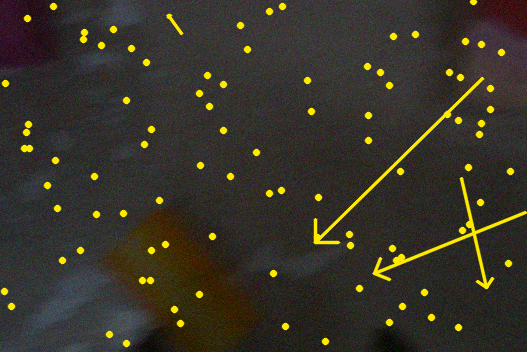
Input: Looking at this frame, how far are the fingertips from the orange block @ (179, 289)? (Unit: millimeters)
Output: Looks like 39 millimeters.
